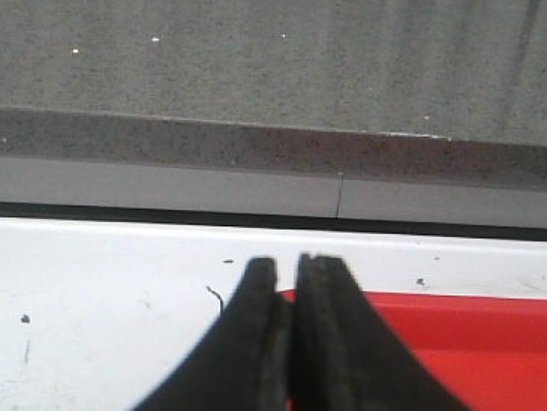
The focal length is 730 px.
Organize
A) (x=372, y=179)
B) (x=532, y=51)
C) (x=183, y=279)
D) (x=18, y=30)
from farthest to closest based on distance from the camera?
1. (x=532, y=51)
2. (x=18, y=30)
3. (x=372, y=179)
4. (x=183, y=279)

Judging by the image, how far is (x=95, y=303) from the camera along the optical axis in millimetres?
516

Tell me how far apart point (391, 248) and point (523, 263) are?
0.357 ft

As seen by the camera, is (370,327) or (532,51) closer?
(370,327)

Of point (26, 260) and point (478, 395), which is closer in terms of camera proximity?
point (478, 395)

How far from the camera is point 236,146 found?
561mm

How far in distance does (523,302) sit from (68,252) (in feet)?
1.080

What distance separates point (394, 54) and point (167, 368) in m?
0.385

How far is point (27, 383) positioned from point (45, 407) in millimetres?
23

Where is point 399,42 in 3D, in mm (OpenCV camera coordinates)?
(128, -165, 732)

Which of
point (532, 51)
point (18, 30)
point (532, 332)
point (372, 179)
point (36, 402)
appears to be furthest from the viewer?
point (532, 51)

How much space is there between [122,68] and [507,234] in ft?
1.166

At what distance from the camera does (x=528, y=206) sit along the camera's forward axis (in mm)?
610

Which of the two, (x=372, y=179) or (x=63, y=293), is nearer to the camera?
(x=63, y=293)

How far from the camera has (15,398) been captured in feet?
1.458

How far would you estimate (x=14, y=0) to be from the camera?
0.722 meters

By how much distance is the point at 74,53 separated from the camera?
0.631m

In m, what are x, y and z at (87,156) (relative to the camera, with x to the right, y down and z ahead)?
(-0.141, -0.037, 0.565)

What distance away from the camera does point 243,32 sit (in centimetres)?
71.2

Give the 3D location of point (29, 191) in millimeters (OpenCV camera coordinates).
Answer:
(-191, -12, 586)

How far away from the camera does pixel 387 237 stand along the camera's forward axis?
61.3 cm

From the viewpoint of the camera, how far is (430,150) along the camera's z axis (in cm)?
56.8

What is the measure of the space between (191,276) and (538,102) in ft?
1.112
